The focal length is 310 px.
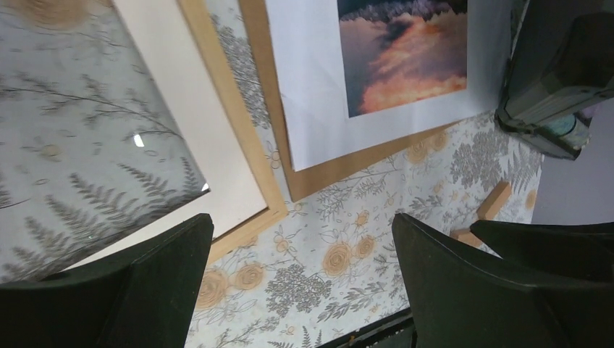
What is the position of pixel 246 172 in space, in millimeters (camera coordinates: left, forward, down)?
(53, 265, -4)

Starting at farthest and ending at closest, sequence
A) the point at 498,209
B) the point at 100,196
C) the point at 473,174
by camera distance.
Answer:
the point at 498,209 → the point at 473,174 → the point at 100,196

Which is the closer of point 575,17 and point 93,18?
point 93,18

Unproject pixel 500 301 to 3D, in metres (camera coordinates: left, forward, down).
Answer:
(-0.042, 0.068, 0.027)

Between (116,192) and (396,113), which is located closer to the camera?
(116,192)

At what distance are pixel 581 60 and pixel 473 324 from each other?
0.266m

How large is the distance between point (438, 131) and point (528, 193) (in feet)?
1.056

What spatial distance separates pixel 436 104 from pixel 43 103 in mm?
380

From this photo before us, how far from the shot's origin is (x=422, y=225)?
0.410 ft

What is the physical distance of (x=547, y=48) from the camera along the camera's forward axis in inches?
11.55

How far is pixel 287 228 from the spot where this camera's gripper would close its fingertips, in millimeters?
165

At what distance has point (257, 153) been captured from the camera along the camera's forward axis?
262 millimetres

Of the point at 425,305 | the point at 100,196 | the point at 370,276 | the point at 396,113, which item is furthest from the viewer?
the point at 370,276

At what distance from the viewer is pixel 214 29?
237mm

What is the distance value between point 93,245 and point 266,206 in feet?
0.435

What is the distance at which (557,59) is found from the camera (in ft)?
0.842

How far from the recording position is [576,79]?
245 mm

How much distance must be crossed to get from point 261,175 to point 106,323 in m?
0.202

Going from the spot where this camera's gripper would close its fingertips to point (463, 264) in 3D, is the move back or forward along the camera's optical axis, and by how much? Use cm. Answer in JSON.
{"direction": "back", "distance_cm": 6.5}

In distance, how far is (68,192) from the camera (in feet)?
0.685

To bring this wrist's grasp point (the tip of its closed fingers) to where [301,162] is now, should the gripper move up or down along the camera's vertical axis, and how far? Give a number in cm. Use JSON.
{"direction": "up", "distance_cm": 3.3}

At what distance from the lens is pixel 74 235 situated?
215mm

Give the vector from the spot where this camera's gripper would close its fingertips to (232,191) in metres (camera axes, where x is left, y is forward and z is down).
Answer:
(0.062, 0.113, -0.007)

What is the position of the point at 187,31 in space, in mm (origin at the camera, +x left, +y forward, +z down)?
(88, 223, -105)

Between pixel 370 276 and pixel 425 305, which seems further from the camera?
pixel 370 276

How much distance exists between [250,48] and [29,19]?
138mm

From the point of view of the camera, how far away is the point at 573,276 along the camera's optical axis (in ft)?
0.752
